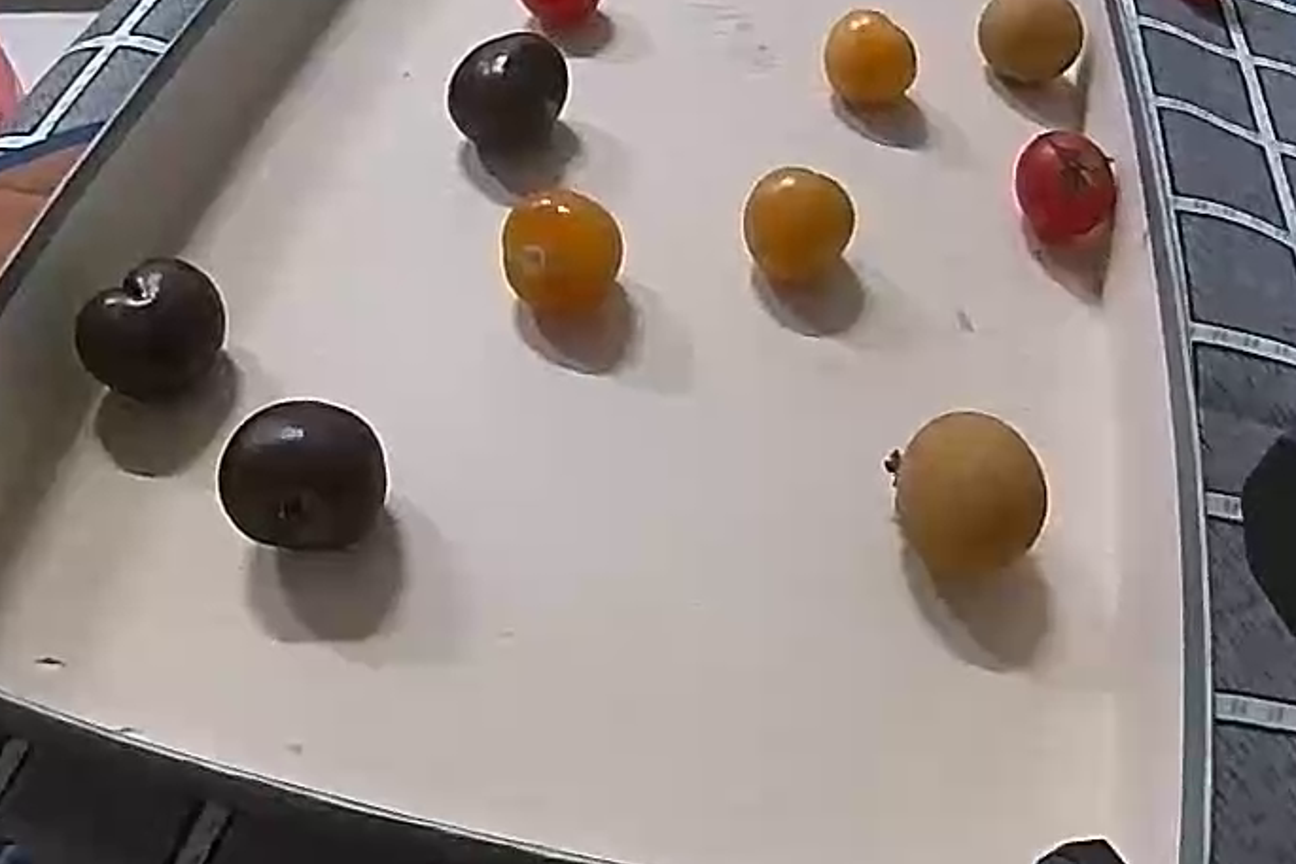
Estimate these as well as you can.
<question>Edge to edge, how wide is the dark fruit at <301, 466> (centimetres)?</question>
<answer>2.7</answer>
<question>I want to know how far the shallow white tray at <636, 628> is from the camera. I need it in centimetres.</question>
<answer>18.9</answer>
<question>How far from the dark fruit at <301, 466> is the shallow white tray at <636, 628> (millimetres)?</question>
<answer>60</answer>
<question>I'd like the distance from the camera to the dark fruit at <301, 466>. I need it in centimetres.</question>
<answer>18.5</answer>
